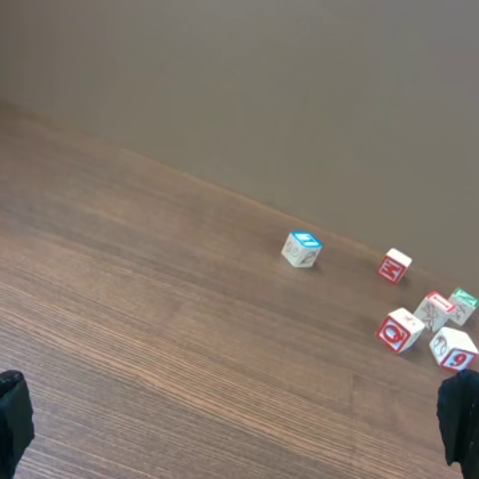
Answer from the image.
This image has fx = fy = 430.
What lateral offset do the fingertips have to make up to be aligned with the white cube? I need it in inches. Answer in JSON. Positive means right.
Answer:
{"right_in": 8}
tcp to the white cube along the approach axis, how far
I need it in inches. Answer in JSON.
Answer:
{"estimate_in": 10}
